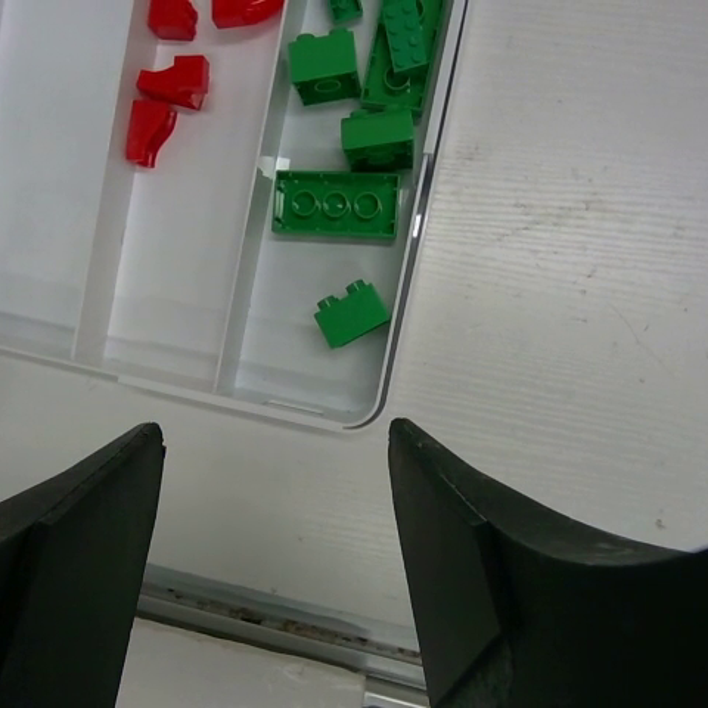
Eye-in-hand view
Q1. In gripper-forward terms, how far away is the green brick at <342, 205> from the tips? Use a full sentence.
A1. Projected onto the approach axis, the distance from the fingertips to the green brick at <342, 205> comes to 16.9 centimetres.

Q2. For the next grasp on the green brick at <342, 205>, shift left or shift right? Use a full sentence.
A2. The lateral correction needed for the green brick at <342, 205> is to the right.

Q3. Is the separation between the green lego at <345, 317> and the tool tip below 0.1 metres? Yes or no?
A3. No.

